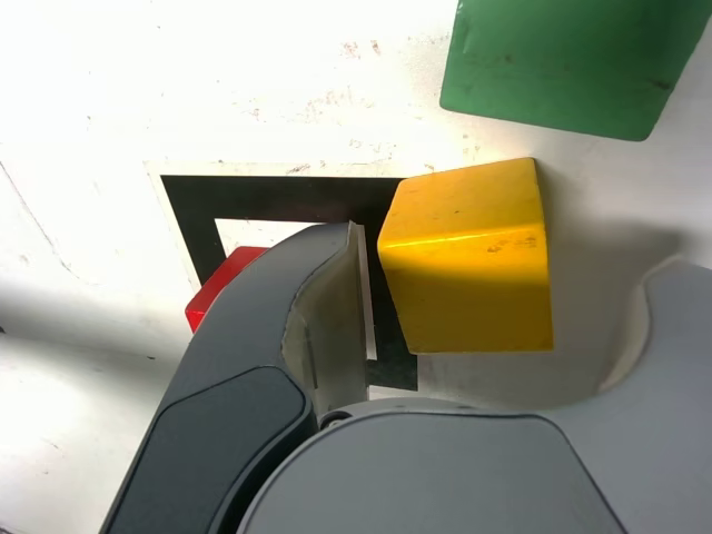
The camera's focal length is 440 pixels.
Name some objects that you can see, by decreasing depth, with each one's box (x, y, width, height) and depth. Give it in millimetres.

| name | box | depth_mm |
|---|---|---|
| yellow cube | [378, 158, 175, 196] | 103 |
| green cube | [441, 0, 271, 140] | 77 |

